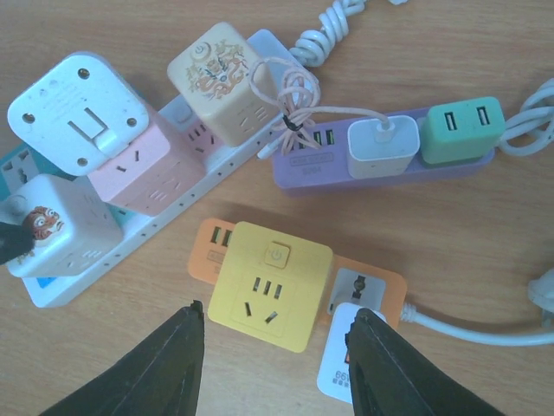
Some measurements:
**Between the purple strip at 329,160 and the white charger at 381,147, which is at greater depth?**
the purple strip

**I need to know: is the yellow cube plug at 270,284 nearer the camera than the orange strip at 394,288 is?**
yes

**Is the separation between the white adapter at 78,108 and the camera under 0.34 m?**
yes

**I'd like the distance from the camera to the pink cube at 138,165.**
0.220 m

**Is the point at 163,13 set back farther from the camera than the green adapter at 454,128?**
yes

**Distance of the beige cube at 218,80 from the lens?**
0.220 m

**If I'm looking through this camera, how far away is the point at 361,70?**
0.298 m

